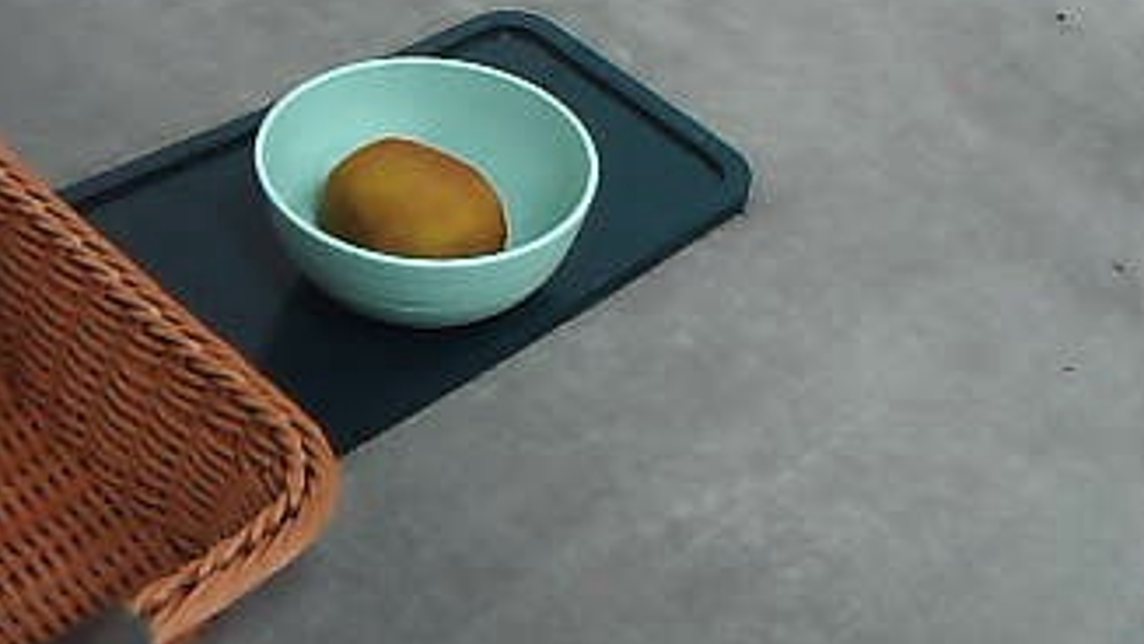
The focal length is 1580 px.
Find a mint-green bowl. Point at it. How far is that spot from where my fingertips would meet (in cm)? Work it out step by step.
Where the fingertips would meet: at (760, 643), depth ≈ 12.3 cm
Mint-green bowl: at (498, 120), depth ≈ 62.1 cm
Ahead = object depth − fingertip depth = 62.1 − 12.3 = 49.8 cm
Right of the fingertips ≈ -9.8 cm
Down from the fingertips ≈ -8.5 cm
Distance = √(ahead² + right² + down²) = √(49.8² + (-9.8)² + (-8.5)²) = 51.5 cm
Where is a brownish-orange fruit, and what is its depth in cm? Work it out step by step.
Position in the image: (407, 197)
Edges: (325, 180), (500, 215)
Size in the image = √((500 − 325)² + (215 − 180)²) = 178 px
Real size ≈ 6.6 cm
Depth = focal length × real size / size in the image = 1580 × 6.6 / 178 = 58.6 cm
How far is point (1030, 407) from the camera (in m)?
0.610
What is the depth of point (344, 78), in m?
0.602
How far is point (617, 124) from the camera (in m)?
0.694
